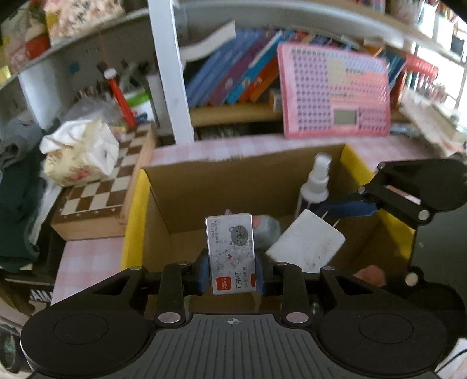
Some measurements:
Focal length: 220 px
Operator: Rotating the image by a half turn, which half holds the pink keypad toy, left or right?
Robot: Left.
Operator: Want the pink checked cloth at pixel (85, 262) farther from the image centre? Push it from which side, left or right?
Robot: Right.
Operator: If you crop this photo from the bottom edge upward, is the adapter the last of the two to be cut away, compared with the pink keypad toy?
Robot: No.
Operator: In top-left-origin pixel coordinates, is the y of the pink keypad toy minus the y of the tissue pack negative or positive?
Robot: Negative.
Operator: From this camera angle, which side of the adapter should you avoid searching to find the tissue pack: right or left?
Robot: Right.
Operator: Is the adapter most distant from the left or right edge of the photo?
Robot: Left.
